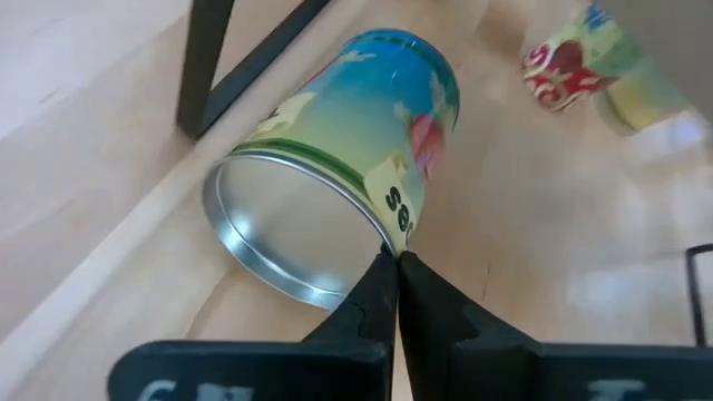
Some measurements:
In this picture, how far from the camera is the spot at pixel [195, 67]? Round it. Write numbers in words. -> five inches
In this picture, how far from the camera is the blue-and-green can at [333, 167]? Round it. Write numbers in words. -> four inches
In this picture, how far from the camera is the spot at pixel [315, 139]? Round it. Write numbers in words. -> four inches
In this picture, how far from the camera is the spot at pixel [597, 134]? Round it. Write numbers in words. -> fourteen inches
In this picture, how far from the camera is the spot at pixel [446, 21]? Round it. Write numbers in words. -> twelve inches
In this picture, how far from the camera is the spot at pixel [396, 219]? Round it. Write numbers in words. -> four inches
